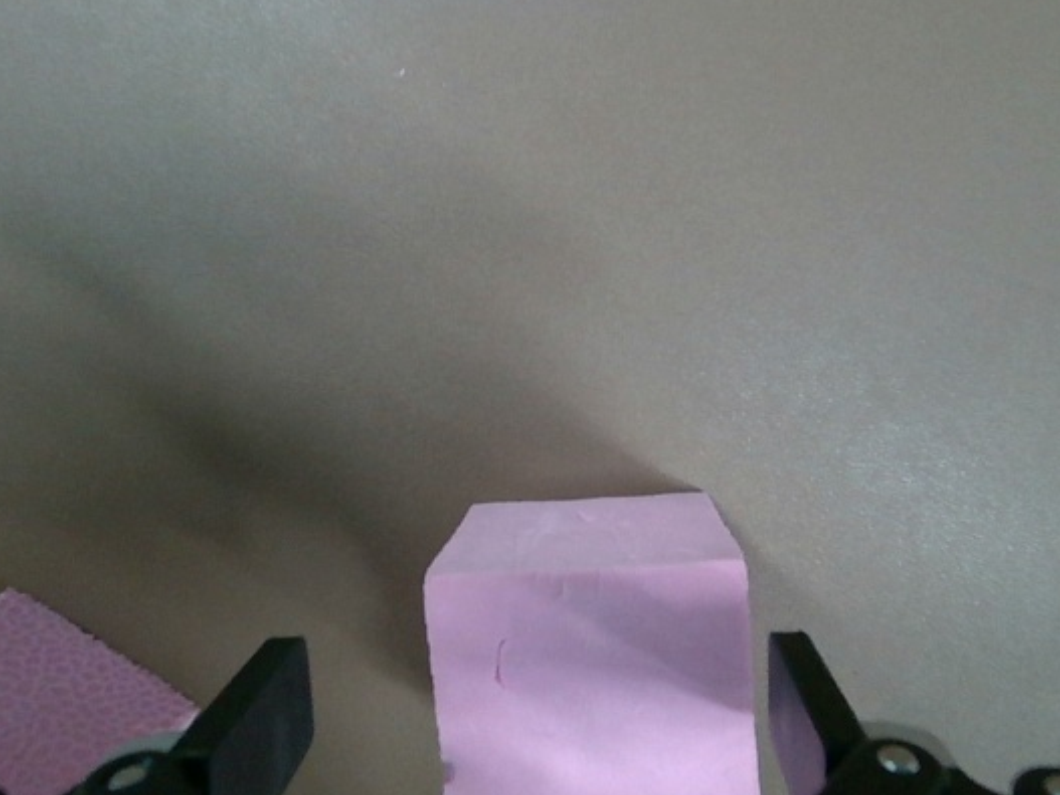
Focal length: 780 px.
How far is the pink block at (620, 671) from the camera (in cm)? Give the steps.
Real size ≈ 6.1 cm
Endpoints: (434, 683), (751, 663)
Apparent size = √((751 - 434)² + (683 - 663)²) = 318 px
Depth = focal length · real size / apparent size = 780 · 6.1 / 318 = 15.0 cm
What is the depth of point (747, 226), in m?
0.20
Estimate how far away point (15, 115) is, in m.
0.20
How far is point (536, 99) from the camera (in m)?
0.20
